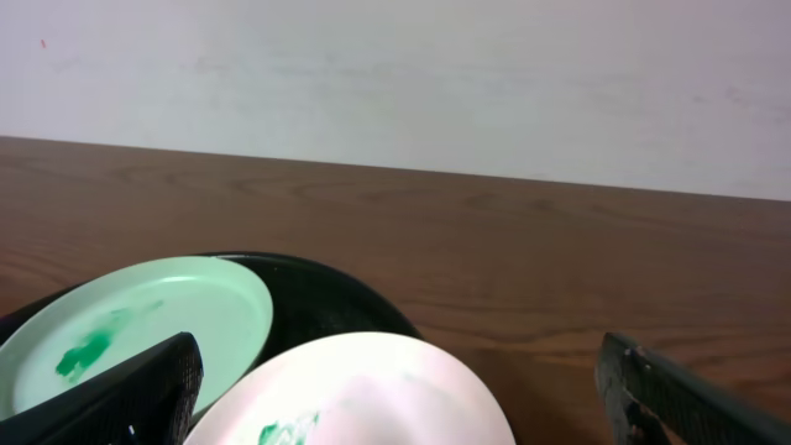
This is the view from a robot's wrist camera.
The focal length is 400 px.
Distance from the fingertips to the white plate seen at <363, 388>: 192 millimeters.
